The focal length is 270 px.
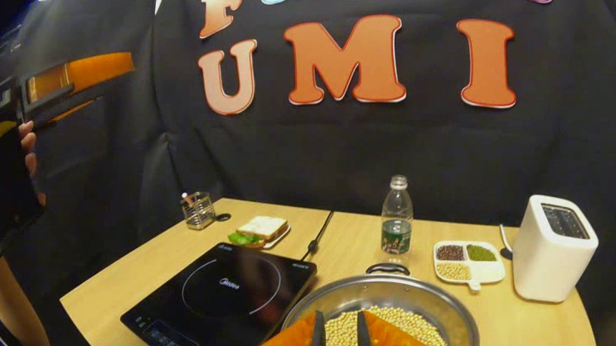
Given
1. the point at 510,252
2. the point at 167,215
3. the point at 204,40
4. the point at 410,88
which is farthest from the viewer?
the point at 167,215

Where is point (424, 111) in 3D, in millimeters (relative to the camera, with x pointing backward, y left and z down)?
(-622, -280, -184)

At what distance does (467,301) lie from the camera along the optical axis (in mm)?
377

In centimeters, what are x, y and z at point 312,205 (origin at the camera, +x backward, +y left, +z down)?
(-84.5, -1.3, 11.4)

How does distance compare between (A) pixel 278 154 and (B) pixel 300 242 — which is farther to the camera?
(A) pixel 278 154

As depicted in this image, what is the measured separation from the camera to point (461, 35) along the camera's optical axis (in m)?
0.524

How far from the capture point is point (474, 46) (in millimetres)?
523

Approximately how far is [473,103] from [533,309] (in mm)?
539

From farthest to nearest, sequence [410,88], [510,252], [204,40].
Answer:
[204,40], [410,88], [510,252]

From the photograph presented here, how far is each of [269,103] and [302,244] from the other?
49.9 centimetres

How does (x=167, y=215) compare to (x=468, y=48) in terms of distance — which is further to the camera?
(x=167, y=215)

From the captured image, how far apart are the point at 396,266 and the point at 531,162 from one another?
1.604 ft

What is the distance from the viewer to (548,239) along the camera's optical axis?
0.291m

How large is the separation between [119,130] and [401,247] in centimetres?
109.7

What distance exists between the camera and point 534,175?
543 mm

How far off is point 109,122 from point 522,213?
1484 mm

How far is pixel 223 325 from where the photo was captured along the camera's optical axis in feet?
1.140

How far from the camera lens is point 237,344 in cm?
30.7

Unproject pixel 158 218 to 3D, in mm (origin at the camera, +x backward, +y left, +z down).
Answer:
(-1091, 679, 204)

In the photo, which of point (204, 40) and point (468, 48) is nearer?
point (468, 48)

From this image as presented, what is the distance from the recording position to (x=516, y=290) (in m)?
0.346

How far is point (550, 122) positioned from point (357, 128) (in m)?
0.528

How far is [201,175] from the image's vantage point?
1.006 m
